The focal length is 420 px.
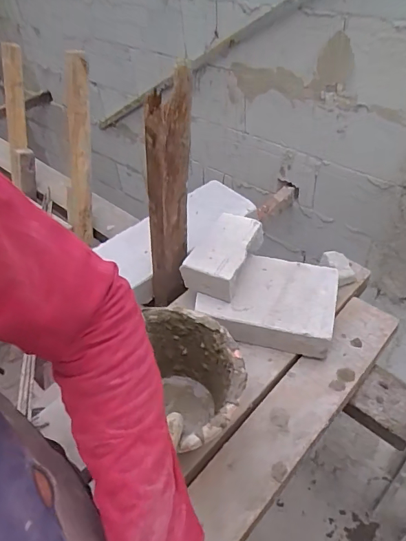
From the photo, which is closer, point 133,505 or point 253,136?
point 133,505

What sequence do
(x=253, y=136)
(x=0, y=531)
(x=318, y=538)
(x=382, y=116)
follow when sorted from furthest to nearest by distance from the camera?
1. (x=318, y=538)
2. (x=253, y=136)
3. (x=382, y=116)
4. (x=0, y=531)

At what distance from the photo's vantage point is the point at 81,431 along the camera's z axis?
1.061 ft

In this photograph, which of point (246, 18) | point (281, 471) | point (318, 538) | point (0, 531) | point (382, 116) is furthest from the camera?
point (318, 538)

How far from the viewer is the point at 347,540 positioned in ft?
7.472

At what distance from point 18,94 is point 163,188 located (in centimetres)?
81.6

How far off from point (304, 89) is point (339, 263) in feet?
1.797

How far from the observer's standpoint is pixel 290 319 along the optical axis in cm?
85.4

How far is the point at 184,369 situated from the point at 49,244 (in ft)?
1.905

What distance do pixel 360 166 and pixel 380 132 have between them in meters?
0.126

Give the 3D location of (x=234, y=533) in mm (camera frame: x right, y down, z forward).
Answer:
(49, 410, 650)

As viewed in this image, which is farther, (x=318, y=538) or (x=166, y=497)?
(x=318, y=538)

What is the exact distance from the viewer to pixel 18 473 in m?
0.314

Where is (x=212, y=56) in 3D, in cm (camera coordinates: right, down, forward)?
(3.0, -68.9, 134.1)

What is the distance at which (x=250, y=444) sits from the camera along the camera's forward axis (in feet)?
2.486

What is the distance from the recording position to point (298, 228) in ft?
4.980

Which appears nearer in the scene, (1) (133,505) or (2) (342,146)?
(1) (133,505)

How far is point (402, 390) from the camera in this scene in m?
0.885

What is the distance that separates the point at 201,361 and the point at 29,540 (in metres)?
0.505

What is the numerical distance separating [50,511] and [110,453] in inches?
2.36

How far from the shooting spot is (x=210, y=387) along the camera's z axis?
80.2 cm

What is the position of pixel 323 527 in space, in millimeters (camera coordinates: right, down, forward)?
(678, 1444, 2343)

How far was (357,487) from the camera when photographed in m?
2.342
